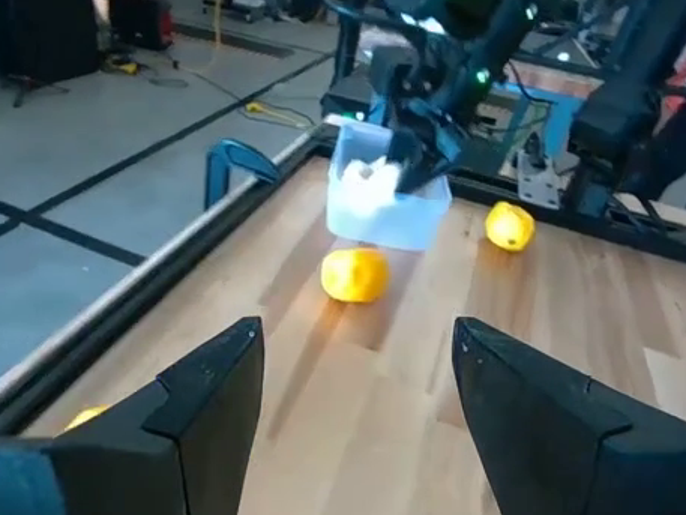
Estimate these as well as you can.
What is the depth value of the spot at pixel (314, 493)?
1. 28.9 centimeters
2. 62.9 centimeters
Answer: 1. 28.9 centimeters
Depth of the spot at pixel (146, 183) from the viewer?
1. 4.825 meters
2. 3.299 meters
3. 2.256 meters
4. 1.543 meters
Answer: 3. 2.256 meters
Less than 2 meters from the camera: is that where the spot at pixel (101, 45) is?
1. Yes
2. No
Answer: 2. No
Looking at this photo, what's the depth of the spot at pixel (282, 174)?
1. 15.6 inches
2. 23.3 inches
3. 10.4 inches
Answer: 2. 23.3 inches
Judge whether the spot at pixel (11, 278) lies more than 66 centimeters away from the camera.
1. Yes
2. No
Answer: 1. Yes
